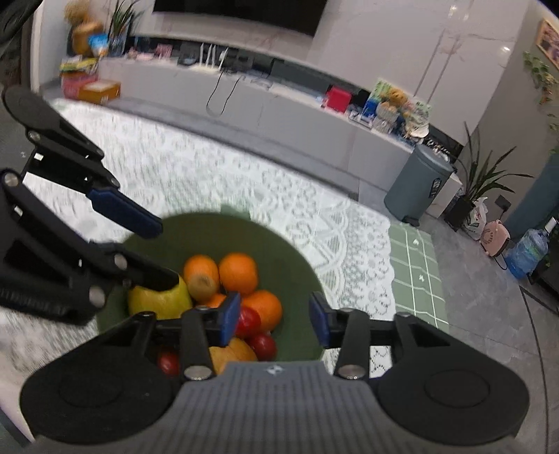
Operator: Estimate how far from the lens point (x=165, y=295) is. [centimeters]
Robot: Approximately 20.7 cm.
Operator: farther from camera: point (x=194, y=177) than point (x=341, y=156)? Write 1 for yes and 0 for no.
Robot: 0
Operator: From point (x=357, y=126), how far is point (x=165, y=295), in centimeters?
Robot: Approximately 142.4 cm.
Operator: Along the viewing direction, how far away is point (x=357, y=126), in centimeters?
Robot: Approximately 133.5 cm.
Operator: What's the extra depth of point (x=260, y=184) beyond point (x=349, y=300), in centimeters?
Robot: Approximately 12.7 cm.
